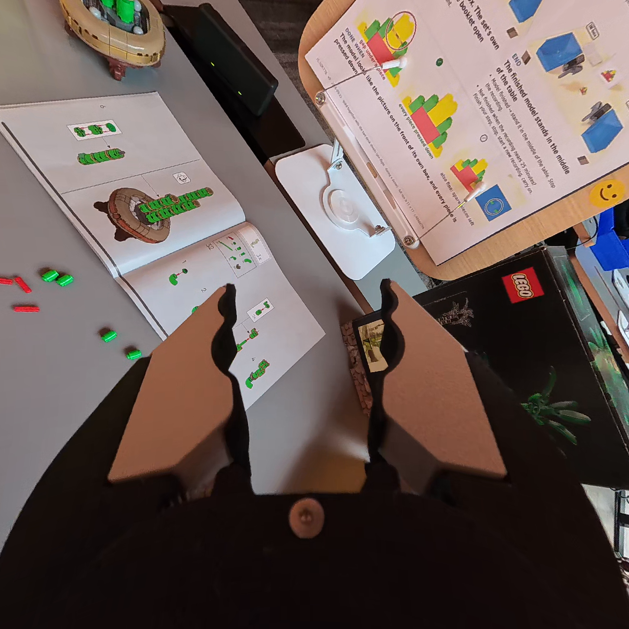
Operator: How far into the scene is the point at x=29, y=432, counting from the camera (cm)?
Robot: 24 centimetres
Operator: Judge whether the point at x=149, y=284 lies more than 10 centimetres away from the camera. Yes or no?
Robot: yes
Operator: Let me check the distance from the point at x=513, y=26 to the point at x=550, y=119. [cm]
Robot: 9 centimetres
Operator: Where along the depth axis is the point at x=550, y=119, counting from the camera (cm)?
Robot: 28 centimetres
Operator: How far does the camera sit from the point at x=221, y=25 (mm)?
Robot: 393 millimetres
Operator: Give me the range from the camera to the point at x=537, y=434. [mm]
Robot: 68 millimetres
